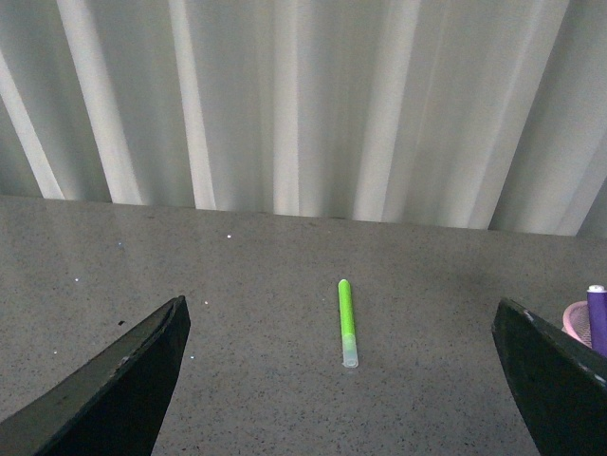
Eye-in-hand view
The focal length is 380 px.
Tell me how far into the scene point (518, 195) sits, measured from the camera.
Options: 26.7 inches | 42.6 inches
26.7 inches
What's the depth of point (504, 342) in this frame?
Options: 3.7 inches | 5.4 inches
3.7 inches
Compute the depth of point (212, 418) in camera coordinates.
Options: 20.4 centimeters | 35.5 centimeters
35.5 centimeters
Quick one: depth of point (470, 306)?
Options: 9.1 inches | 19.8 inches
19.8 inches
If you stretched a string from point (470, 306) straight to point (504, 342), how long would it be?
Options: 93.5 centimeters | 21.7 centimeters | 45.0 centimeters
45.0 centimeters
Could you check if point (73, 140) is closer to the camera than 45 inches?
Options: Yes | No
Yes
